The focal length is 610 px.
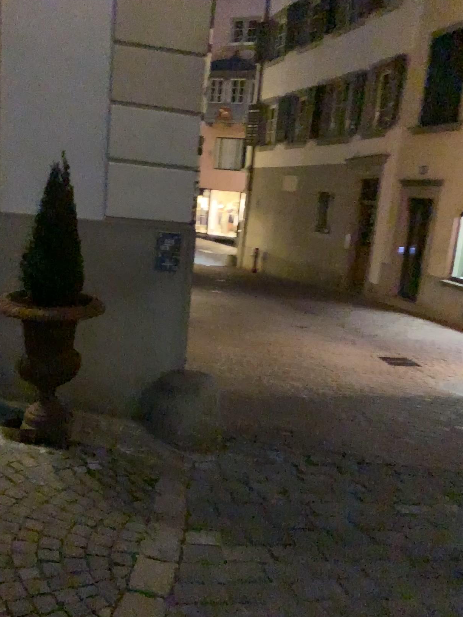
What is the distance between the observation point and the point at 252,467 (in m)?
3.55

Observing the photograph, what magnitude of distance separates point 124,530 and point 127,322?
142cm

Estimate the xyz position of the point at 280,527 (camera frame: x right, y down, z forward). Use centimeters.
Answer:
(23, 102, 283)

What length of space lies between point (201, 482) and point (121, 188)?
172cm

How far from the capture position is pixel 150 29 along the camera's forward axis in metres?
3.39

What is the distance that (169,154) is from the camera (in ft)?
11.7

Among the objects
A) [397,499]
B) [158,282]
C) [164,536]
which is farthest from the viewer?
[158,282]

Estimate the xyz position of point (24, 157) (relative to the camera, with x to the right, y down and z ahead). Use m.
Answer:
(-1.17, -0.85, 3.41)

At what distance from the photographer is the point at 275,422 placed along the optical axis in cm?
442

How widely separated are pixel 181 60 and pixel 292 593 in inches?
111

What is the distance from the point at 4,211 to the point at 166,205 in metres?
0.93

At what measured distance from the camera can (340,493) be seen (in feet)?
10.8

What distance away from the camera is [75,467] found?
2.99 m

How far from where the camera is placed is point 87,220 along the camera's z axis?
3514 mm

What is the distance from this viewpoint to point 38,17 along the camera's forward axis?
3272 millimetres

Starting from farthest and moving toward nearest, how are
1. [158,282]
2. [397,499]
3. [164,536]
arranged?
1. [158,282]
2. [397,499]
3. [164,536]

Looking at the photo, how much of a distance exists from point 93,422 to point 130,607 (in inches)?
64.4

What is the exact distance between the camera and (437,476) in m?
3.67

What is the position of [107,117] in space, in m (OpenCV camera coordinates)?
(-0.71, -1.09, 3.46)

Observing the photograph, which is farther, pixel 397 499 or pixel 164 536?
pixel 397 499

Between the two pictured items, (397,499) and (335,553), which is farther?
(397,499)

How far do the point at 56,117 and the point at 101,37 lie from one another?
508mm
